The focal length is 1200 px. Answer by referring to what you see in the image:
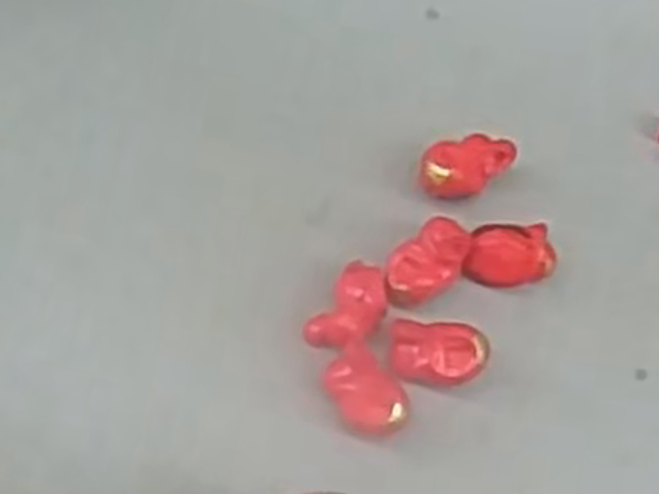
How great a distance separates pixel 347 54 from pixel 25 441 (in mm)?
122

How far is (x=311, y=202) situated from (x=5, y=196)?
0.071m

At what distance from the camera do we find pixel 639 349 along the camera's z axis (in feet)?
0.916

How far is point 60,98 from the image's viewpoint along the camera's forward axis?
0.937 feet

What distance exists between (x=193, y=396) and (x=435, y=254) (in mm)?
62

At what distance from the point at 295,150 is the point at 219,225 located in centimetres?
2.7

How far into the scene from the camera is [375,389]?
10.20 inches

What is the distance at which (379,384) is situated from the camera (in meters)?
0.259

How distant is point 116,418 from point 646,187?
0.136 meters

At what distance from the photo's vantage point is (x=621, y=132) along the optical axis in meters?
0.300

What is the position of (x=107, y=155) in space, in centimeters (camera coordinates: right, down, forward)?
(-5.2, -2.1, 28.3)

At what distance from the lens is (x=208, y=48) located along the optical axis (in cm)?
29.7

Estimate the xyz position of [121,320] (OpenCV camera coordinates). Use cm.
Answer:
(-4.7, 1.6, 26.8)

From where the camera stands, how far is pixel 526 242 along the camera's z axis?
274 mm

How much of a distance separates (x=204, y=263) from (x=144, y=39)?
59 millimetres

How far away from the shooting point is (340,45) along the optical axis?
302 mm

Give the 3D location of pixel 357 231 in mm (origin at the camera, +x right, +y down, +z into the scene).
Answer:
(6, -3, 284)

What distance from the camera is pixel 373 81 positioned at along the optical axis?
0.983ft
